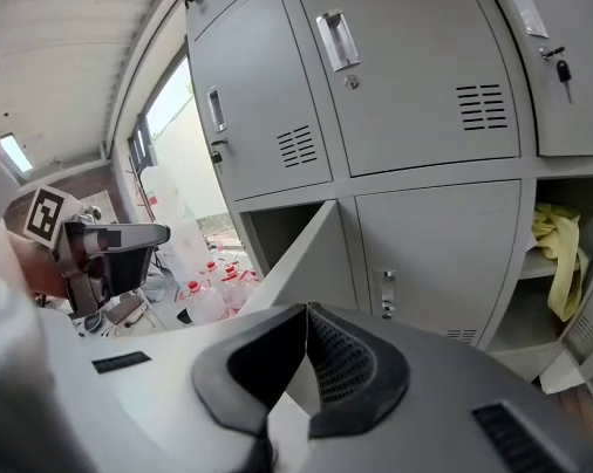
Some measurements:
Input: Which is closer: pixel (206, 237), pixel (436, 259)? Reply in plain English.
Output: From the camera's viewpoint, the closer of pixel (206, 237) and pixel (436, 259) is pixel (436, 259).
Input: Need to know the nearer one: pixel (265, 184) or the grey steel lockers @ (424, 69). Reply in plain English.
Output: Measured from the camera, the closer of pixel (265, 184) and the grey steel lockers @ (424, 69) is the grey steel lockers @ (424, 69).
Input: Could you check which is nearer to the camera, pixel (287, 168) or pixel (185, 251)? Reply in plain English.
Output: Comparing pixel (287, 168) and pixel (185, 251), the smaller distance from the camera belongs to pixel (287, 168).
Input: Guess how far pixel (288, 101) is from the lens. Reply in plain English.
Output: The range from the camera to pixel (288, 101) is 24.5 cm.
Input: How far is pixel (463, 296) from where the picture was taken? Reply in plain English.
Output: Looking through the camera, pixel (463, 296) is about 24.4 cm away.
